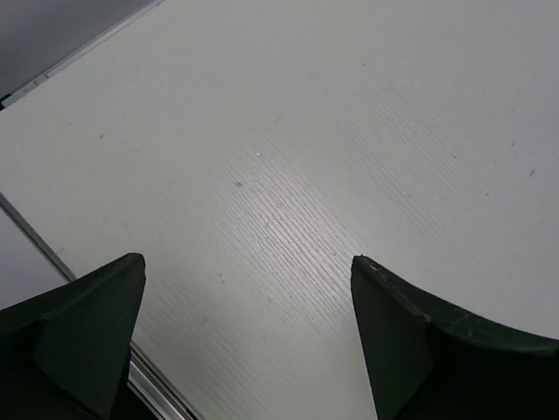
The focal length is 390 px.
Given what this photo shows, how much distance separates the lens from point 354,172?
0.320m

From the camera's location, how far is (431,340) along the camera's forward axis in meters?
0.079

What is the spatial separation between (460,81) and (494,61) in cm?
4.5

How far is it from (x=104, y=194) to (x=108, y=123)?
0.055 m

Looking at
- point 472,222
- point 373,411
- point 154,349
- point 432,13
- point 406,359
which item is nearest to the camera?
point 406,359

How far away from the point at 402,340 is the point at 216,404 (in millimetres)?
214

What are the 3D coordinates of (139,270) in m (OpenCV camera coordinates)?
(-0.053, 0.023, 0.142)

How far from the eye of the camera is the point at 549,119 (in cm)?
37.3

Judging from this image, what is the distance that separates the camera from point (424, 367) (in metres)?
0.082

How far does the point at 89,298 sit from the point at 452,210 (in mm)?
307

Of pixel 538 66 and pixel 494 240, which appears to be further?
pixel 538 66

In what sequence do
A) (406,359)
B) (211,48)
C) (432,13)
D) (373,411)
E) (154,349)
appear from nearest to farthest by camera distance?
1. (406,359)
2. (154,349)
3. (373,411)
4. (211,48)
5. (432,13)

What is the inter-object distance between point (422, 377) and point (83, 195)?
0.854ft

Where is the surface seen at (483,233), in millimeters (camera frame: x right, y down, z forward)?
(175, 20, 337)

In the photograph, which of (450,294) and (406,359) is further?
(450,294)

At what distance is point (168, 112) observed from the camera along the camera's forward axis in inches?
11.68

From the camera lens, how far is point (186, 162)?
0.292 m

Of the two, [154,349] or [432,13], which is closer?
[154,349]

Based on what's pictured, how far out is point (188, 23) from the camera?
12.34 inches

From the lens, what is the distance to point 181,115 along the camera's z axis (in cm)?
29.8

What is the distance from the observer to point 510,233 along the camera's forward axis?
1.122 feet

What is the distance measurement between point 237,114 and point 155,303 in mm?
157

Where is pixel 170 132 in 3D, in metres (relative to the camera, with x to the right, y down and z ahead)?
(-0.084, -0.060, 0.294)
